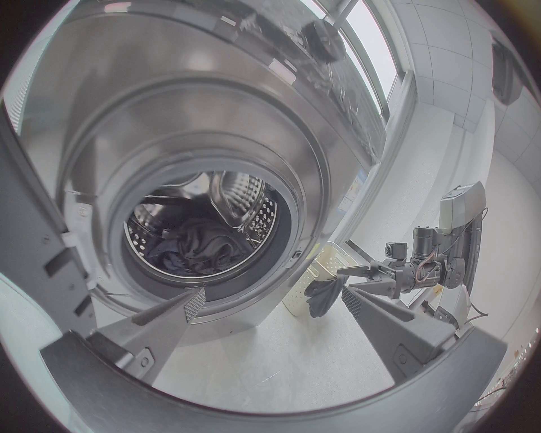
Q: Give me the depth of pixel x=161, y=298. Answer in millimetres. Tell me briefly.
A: The range from the camera to pixel x=161, y=298 is 206 millimetres.
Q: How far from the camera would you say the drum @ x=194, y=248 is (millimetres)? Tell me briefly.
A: The camera sees the drum @ x=194, y=248 at a depth of 337 millimetres.
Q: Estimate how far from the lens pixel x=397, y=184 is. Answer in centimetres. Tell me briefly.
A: The camera sees pixel x=397, y=184 at a depth of 174.9 centimetres.
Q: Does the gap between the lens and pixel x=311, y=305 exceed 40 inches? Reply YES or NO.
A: NO.
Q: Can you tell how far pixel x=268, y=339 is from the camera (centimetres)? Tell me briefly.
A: The camera sees pixel x=268, y=339 at a depth of 52.1 centimetres.
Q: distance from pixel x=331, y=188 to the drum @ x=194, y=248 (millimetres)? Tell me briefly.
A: As the crow flies, pixel x=331, y=188 to the drum @ x=194, y=248 is 342 millimetres.
